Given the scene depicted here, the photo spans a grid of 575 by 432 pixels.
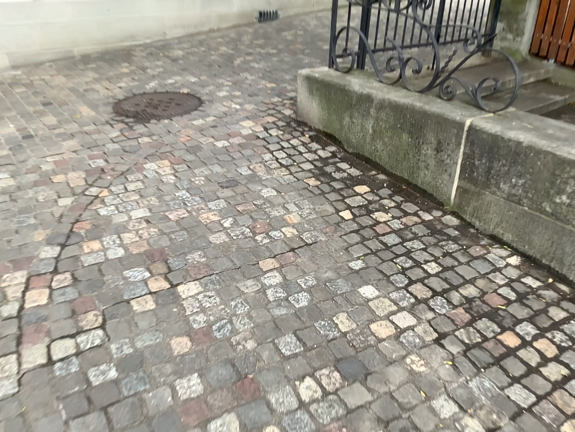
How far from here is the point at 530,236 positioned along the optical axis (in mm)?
2393

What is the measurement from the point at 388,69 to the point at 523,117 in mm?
1886

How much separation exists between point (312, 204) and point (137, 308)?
4.02ft

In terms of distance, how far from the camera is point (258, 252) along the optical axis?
2385 millimetres

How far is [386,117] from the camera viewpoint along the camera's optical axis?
3.02 metres

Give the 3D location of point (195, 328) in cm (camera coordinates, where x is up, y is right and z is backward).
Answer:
(-45, -35, -191)

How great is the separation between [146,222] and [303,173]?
3.59ft

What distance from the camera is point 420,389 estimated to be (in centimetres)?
171

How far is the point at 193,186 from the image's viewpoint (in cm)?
294

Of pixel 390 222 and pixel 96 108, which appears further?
pixel 96 108

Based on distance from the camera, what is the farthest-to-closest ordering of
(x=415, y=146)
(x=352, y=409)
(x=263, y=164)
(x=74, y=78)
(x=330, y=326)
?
(x=74, y=78)
(x=263, y=164)
(x=415, y=146)
(x=330, y=326)
(x=352, y=409)

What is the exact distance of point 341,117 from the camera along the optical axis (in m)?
3.41

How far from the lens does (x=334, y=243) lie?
2.49 meters

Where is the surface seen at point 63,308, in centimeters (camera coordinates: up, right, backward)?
(-38, -91, -196)

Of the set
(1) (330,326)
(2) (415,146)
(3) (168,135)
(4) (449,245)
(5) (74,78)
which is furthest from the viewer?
(5) (74,78)

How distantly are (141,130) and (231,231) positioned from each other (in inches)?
62.3

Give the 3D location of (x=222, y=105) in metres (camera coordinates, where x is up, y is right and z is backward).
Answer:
(0.96, -0.53, -4.16)

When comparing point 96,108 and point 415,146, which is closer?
point 415,146

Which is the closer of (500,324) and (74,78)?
(500,324)

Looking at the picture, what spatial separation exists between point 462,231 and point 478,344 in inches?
34.5

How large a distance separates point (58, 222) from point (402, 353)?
186 cm

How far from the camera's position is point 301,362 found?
178cm

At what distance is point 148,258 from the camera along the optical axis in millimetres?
2285
